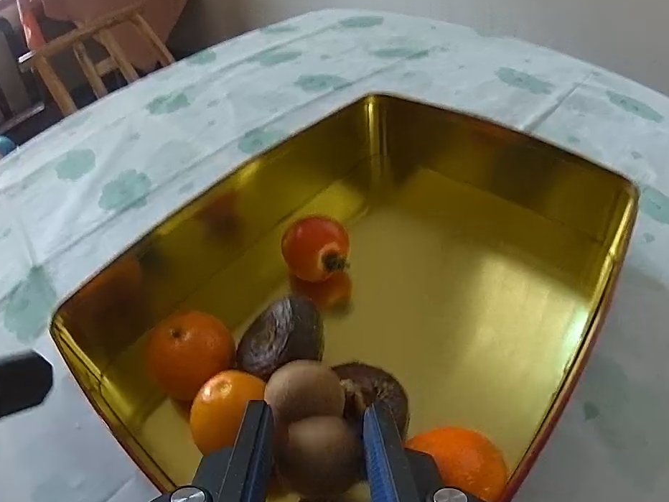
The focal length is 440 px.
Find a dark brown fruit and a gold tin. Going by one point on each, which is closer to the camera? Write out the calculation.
Dark brown fruit: pixel (286, 332), depth ≈ 16.7 cm
Gold tin: pixel (490, 242), depth ≈ 22.6 cm
Comparison: 16.7 < 22.6
Answer: dark brown fruit
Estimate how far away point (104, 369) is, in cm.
19.4
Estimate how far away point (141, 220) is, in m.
0.281
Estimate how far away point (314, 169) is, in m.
0.261
